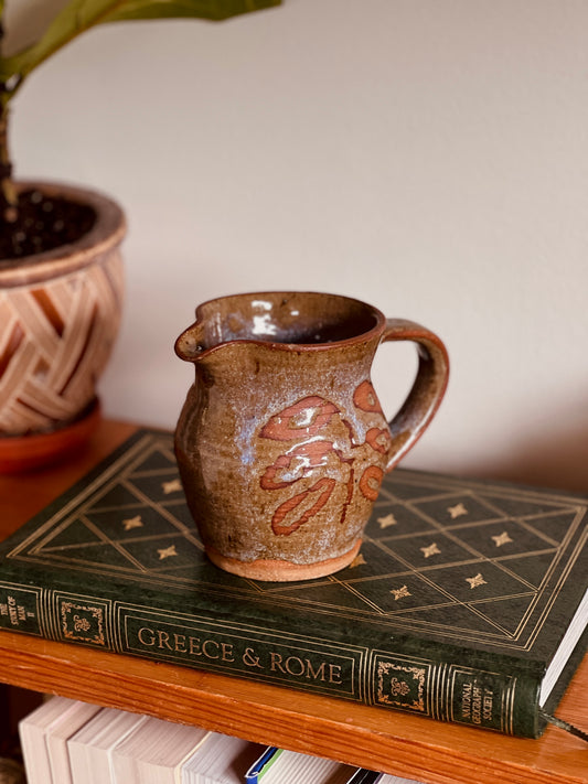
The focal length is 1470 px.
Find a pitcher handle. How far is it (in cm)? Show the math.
Pixel: (420, 387)
Opposite edges: (391, 470), (424, 326)
Apparent size = sqrt((424 - 391)^2 + (470 - 326)^2) = 148 px
Physical size ≈ 6.8 cm
Distance = focal length * physical size / apparent size = 1470 * 6.8 / 148 = 67.5 cm
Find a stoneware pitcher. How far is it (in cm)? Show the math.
Pixel: (292, 427)
Opposite edges: (250, 577), (330, 294)
Apparent size = sqrt((330 - 250)^2 + (577 - 294)^2) = 294 px
Physical size ≈ 12.7 cm
Distance = focal length * physical size / apparent size = 1470 * 12.7 / 294 = 63.5 cm
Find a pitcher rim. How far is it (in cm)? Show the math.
Pixel: (286, 344)
Opposite edges: (193, 322), (385, 322)
Apparent size = 385 - 193 = 192 px
Physical size ≈ 8.3 cm
Distance = focal length * physical size / apparent size = 1470 * 8.3 / 192 = 63.5 cm
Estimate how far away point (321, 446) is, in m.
0.627
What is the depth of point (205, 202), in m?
0.830
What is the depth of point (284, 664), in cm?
62.5
